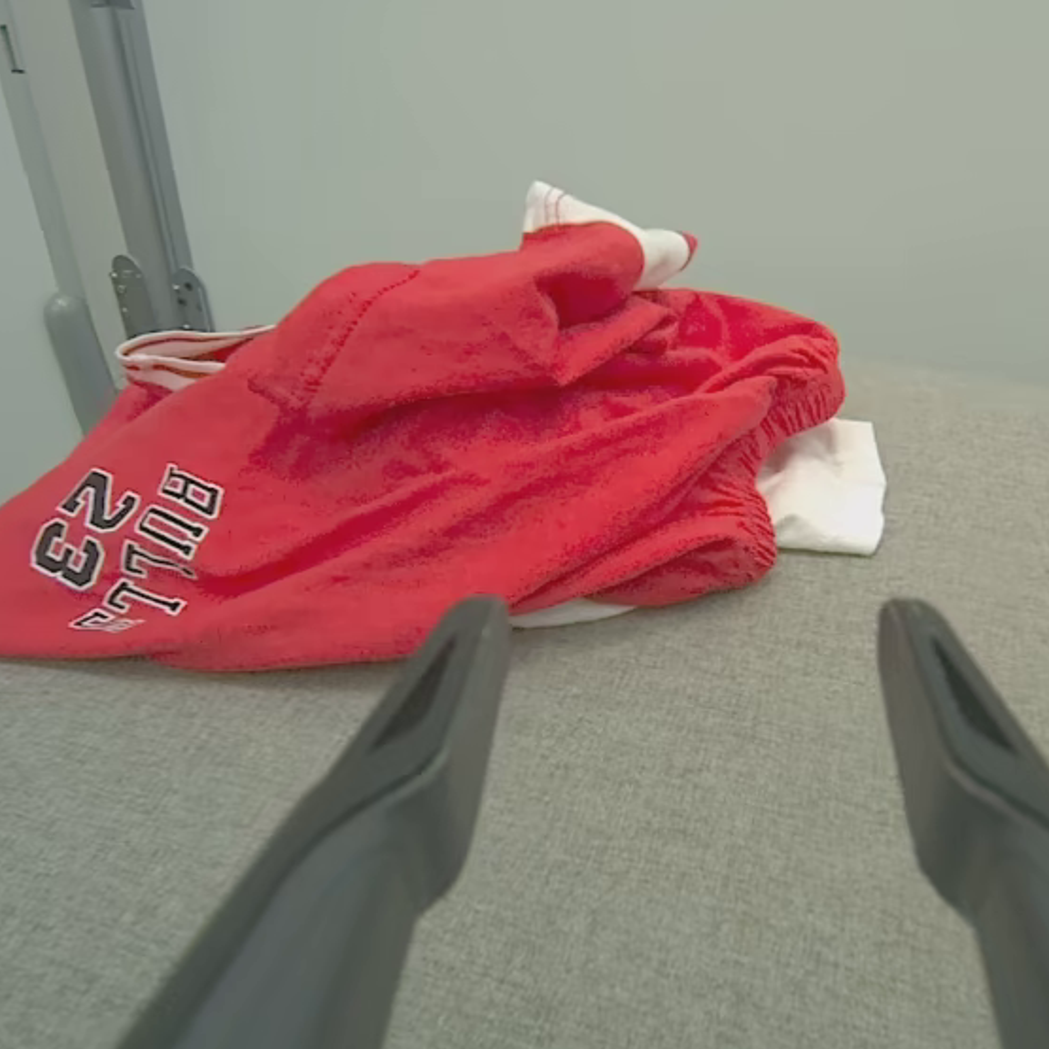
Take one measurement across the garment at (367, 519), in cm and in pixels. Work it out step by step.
Physical span ~ 10.0 cm
Edge pixels: (322, 283), (393, 654)
Apparent span = sqrt((393 - 322)**2 + (654 - 283)**2) = 378 px
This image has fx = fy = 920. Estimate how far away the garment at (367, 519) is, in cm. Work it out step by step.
Distance = focal length * physical span / apparent span = 920 * 10.0 / 378 = 24.3 cm
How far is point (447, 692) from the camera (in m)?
0.09
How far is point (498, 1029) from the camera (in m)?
0.18
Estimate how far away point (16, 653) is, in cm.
24.9
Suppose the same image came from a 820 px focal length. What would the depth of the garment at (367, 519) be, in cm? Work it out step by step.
Distance = focal length * physical span / apparent span = 820 * 10.0 / 378 = 21.7 cm
